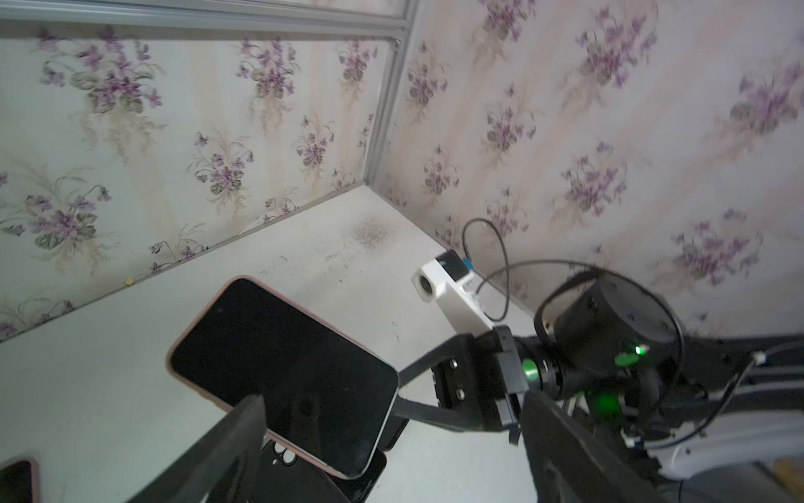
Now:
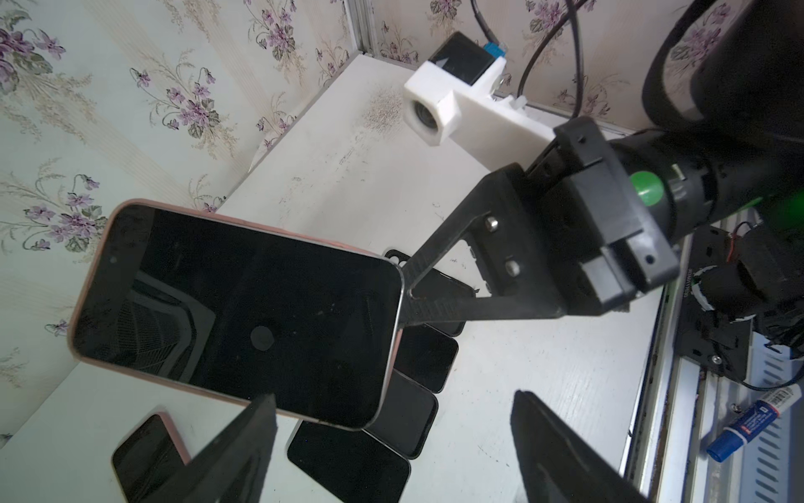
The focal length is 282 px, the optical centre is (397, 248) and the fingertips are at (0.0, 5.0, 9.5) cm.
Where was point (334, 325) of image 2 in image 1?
[352, 400]
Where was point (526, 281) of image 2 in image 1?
[466, 404]
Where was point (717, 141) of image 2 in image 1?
[562, 356]
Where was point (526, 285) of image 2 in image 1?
[465, 406]
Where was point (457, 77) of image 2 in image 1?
[449, 275]
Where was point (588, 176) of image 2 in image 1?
[504, 356]
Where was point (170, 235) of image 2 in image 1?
[265, 308]
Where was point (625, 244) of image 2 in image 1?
[516, 396]
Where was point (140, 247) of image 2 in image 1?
[240, 308]
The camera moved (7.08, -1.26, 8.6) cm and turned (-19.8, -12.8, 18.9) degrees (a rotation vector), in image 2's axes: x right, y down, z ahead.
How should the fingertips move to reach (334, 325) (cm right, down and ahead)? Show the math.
Same point in image 1: (352, 400)
Lens distortion: small
Corrected for the turn = (352, 400) rotated by (19.8, 12.8, -18.9) degrees = (447, 288)
Parallax in x = 447 - 334 = 113 px
Pixels from centre = 447 - 397 = 50 px
Depth = (focal length · move right - pixels from centre · move ahead) / parallax = (282 · 7.08 - 50 · 8.6) / 113 = (1996.56 - 430) / 113 = 1566.56 / 113 = 13.9 cm
Right of the camera ≈ -3.1 cm
Down from the camera ≈ 3.5 cm
From the fingertips = (right, down, depth) - fingertips = (-3.1, 3.5, 13.9) - (0.0, 5.0, 9.5) = (-3.1, -1.5, 4.4) cm
Between the fingers? no
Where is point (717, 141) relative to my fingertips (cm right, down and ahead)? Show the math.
Same point in image 1: (562, 356)
Lens distortion: small, but non-square pixels can throw off triangulation
Estimated depth ≈ 12.5 cm
Right of the camera ≈ 14.3 cm
Down from the camera ≈ -4.4 cm
From the fingertips = (right, down, depth) - fingertips = (14.3, -4.4, 12.5) - (0.0, 5.0, 9.5) = (14.3, -9.4, 3.0) cm
Between the fingers? no
